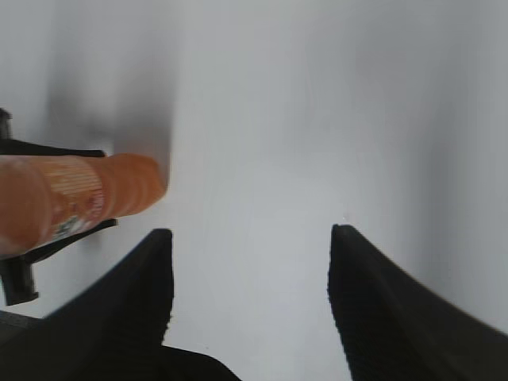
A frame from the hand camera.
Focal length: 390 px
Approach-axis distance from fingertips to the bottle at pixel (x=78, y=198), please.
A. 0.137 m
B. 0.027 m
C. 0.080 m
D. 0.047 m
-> A.
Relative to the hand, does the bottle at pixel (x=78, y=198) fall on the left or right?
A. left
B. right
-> A.
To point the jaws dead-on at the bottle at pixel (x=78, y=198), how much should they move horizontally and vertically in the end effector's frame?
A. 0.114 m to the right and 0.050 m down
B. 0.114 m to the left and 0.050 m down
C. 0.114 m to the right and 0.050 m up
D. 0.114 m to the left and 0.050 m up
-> B.
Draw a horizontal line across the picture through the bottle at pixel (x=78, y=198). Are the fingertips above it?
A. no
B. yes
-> A.
